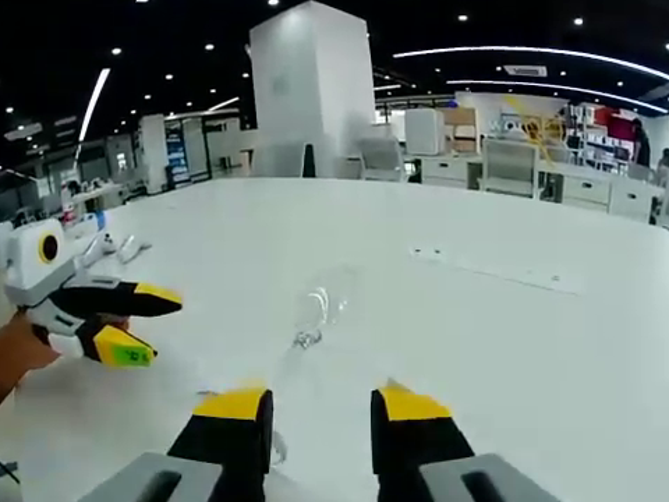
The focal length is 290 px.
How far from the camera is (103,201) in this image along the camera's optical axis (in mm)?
4105

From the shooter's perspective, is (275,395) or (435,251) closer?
(275,395)

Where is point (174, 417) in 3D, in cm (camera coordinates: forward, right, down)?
(19.7, -13.5, 14.5)

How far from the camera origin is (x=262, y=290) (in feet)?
1.316

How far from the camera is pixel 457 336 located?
0.916 feet

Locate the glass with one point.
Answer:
[312,318]

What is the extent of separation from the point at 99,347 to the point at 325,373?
0.196 meters

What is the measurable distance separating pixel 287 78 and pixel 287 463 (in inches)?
122.01

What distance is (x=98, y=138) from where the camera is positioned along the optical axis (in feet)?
15.595

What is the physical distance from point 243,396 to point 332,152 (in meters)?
2.938

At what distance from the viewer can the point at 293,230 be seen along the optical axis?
63.9 cm

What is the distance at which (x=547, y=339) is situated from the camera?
24.7 centimetres

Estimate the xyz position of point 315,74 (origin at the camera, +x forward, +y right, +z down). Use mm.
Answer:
(2445, -159, -1678)

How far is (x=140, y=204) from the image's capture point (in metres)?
1.266

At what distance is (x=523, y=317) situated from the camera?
0.290 meters

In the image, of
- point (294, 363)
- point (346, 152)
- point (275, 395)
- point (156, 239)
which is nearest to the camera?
point (275, 395)

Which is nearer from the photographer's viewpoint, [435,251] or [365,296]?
[365,296]

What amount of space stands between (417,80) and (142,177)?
6.399 meters
